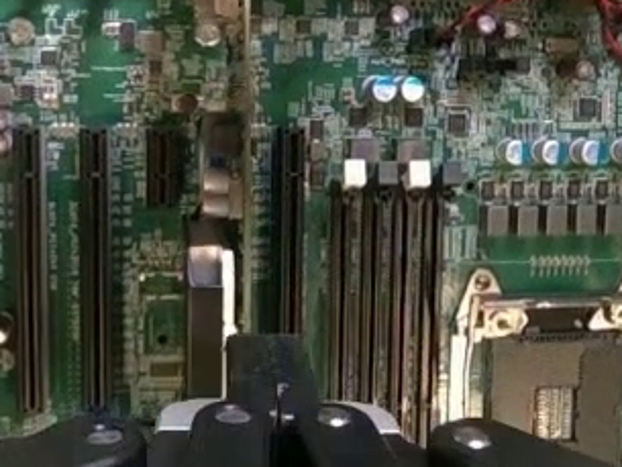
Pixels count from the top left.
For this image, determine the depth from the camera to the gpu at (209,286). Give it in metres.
~0.194 metres

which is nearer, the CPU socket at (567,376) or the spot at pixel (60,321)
the spot at pixel (60,321)

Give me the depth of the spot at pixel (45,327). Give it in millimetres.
~249 millimetres

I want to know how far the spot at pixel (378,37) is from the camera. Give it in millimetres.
~261 millimetres

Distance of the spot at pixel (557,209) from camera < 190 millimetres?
no

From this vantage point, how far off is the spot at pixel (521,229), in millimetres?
~275 millimetres

